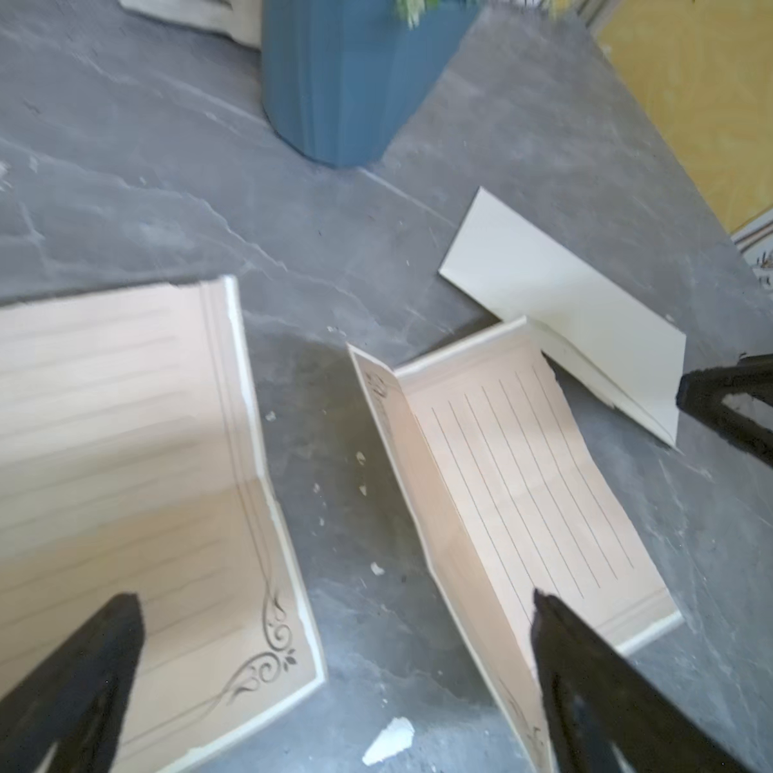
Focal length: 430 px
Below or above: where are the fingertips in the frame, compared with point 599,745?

In the frame, the fingertips are above point 599,745.

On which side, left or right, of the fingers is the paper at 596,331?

Going by the photo, right.

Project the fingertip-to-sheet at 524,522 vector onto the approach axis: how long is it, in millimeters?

133 mm ahead.

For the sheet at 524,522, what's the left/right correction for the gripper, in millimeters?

Just about 119 mm to the right.

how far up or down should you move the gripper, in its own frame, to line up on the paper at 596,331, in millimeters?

It's 42 mm down in the gripper's frame.

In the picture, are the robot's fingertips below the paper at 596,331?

Yes.

